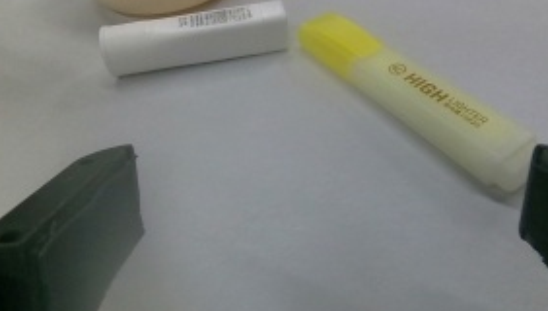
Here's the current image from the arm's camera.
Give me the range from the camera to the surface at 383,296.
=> 12 centimeters
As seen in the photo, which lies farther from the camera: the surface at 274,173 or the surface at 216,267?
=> the surface at 274,173
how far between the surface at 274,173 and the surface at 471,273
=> 7 centimeters
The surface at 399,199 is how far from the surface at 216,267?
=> 7 centimeters
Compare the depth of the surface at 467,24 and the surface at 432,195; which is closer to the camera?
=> the surface at 432,195
